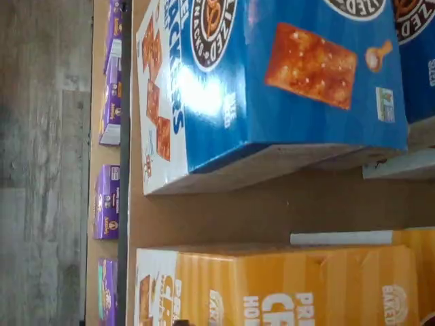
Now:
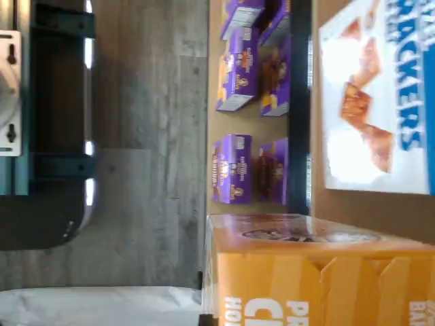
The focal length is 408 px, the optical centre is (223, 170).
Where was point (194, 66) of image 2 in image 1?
[77, 101]
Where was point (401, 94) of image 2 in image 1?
[172, 78]
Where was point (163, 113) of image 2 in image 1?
[41, 148]
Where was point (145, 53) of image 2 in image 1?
[23, 86]
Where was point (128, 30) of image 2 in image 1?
[4, 62]
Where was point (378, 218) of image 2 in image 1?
[201, 225]
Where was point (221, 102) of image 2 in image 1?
[101, 134]
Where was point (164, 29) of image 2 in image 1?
[44, 63]
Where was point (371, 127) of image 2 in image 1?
[160, 118]
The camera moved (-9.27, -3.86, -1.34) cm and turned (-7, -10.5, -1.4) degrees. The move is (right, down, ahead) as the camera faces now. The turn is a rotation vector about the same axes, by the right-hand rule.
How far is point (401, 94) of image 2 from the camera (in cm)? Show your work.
Match in image 1: (172, 78)
Lens distortion: small
With the camera's turn undone = (172, 78) rotated by (7, 10.5, 1.4) degrees = (250, 24)
Parallax in x = 250 - 401 = -151 px
Pixels from centre = 250 - 223 = 27 px
Depth = (focal length · move right - pixels from centre · move ahead) / parallax = (408 · (-9.27) - 27 · (-1.34)) / (-151) = (-3782.16 - (-36.18)) / (-151) = -3745.98 / (-151) = 24.8 cm
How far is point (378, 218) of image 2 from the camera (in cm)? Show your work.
Match in image 1: (201, 225)
Lens distortion: small
With the camera's turn undone = (201, 225) rotated by (7, 10.5, 1.4) degrees = (275, 175)
Parallax in x = 275 - 378 = -103 px
Pixels from centre = 275 - 223 = 52 px
Depth = (focal length · move right - pixels from centre · move ahead) / parallax = (408 · (-9.27) - 52 · (-1.34)) / (-103) = (-3782.16 - (-69.68)) / (-103) = -3712.48 / (-103) = 36.0 cm
